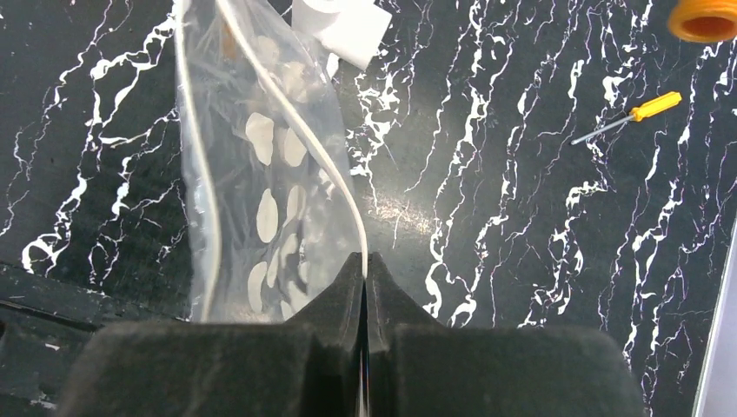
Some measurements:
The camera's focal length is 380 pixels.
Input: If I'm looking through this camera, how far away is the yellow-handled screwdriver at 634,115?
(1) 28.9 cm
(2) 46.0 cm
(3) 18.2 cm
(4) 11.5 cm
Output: 2
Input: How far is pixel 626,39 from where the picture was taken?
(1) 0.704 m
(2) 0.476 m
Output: 2
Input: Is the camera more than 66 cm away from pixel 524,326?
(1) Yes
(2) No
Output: 2
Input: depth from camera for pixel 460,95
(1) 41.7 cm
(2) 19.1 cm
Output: 1
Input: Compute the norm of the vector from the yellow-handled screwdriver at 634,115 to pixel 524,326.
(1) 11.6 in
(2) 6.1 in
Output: 1
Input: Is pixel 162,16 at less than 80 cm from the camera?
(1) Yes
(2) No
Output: 1
